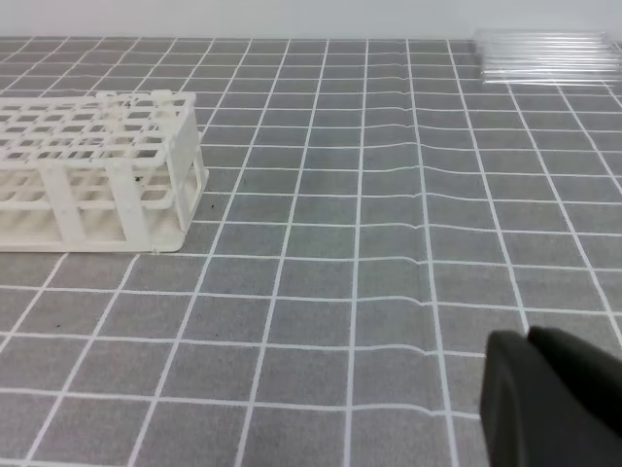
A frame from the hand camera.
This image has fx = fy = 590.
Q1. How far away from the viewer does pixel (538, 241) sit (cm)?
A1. Estimated at 38.4 centimetres.

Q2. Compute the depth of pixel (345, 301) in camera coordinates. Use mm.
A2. I'd estimate 344 millimetres.

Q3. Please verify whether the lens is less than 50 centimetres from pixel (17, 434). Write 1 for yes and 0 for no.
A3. 1

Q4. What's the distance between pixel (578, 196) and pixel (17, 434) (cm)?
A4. Best guess: 38.3 centimetres.

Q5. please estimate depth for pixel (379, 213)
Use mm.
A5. I'd say 416 millimetres.

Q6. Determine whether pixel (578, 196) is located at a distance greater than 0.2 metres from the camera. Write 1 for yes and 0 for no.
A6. 1

